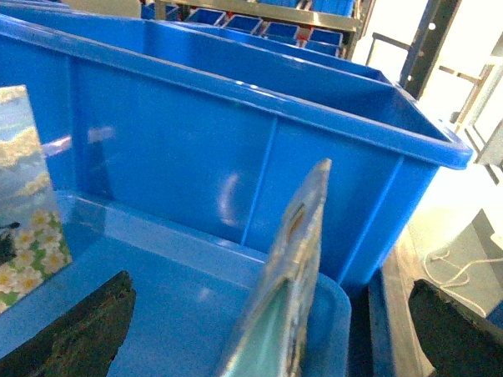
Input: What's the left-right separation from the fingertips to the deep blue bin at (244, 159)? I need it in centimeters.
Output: 1.0 left
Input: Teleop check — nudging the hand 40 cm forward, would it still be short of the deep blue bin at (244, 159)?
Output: No.
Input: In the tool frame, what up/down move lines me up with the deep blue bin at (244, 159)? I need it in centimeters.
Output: 3.5 down
